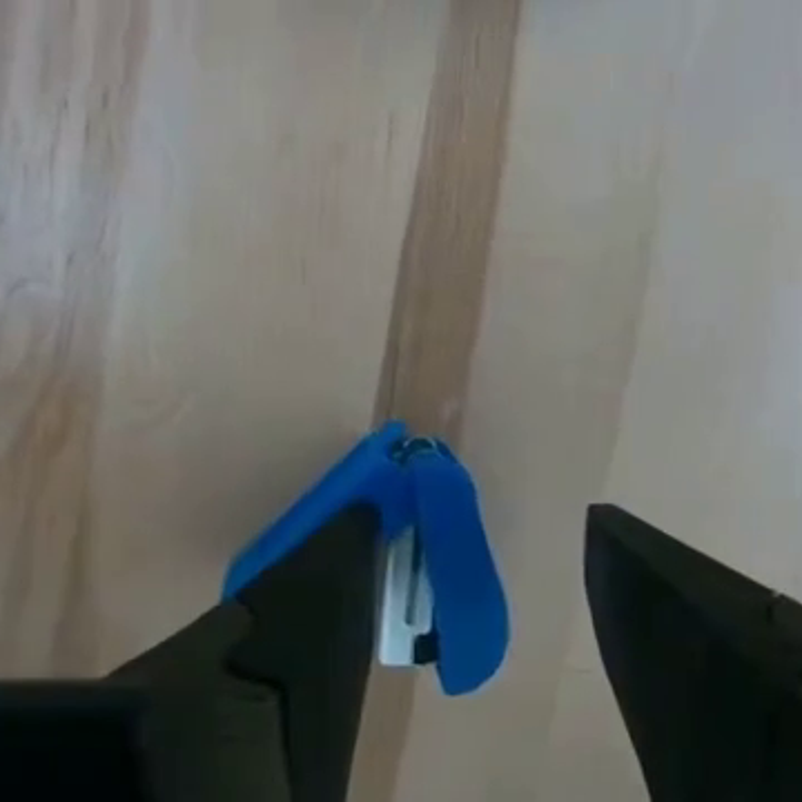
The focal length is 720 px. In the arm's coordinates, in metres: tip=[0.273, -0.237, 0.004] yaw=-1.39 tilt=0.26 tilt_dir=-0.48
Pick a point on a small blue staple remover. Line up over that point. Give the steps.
Small blue staple remover: pixel (402, 475)
Spot straight below the gripper: (485, 533)
Gap right in the image ≈ -0.013 m
Gap up in the image ≈ 0.009 m
Image right, in the arm's axes = (cos(yaw), sin(yaw)) = (cos(-1.39), sin(-1.39)) = (0.180, -0.984)
Image up, in the arm's axes = (-sin(yaw), cos(yaw)) = (0.984, 0.180)
Move = gap right × image right + gap up × image up = -0.013 × (0.180, -0.984) + 0.009 × (0.984, 0.180) = (0.007, 0.014) m
Goal = tip + move = (0.273, -0.237) + (0.007, 0.014) = (0.280, -0.223) m
Distance to move = √(0.007² + 0.014²) = 0.016 m
Lined up already (within 0.02 m)? 0.016 < 0.02, so yes
